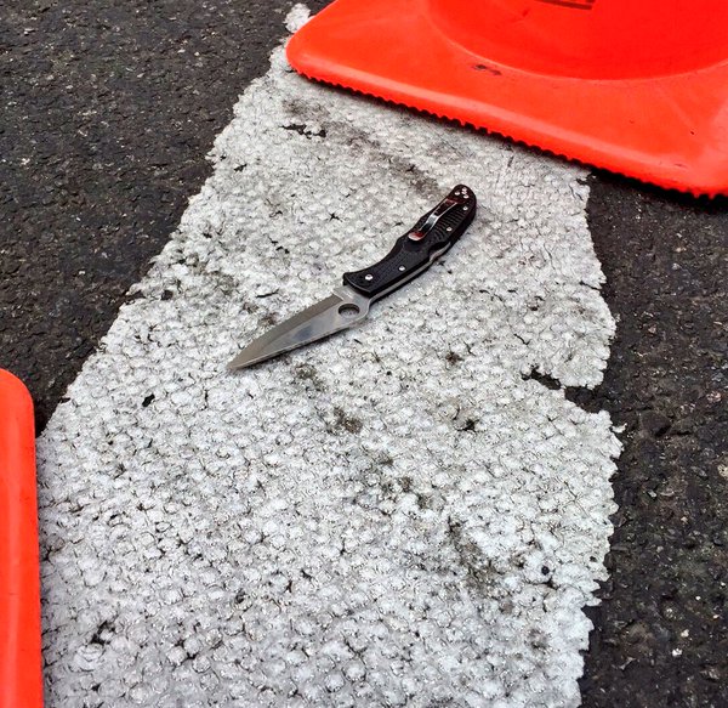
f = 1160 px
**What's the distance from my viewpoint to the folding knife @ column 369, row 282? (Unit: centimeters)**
About 75.4 centimeters

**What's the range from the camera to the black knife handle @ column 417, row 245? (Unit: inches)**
About 30.5 inches

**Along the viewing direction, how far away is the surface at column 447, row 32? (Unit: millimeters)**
About 871 millimeters

